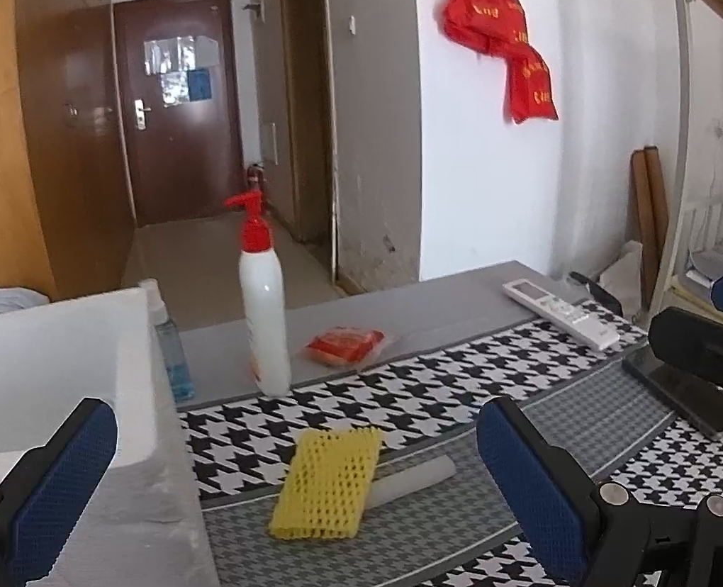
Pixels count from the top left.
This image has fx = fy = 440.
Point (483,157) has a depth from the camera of 149.0 centimetres.
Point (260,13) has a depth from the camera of 283.1 centimetres.
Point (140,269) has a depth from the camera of 258.3 centimetres.
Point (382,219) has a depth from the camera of 177.5 centimetres.
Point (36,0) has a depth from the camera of 92.5 centimetres.
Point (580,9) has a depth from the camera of 141.5 centimetres.
